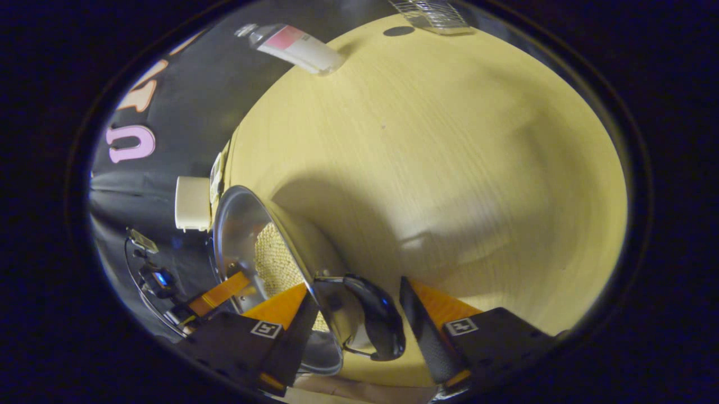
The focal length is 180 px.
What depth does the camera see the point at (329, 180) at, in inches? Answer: I'd estimate 7.7 inches.
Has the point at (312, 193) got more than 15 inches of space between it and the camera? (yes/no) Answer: No.
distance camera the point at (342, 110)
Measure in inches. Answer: Close to 7.5 inches.
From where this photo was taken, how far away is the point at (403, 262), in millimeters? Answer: I'd estimate 149 millimeters.
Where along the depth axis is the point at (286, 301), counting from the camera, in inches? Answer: It's about 3.6 inches away.
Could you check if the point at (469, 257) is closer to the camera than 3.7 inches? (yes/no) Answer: No.
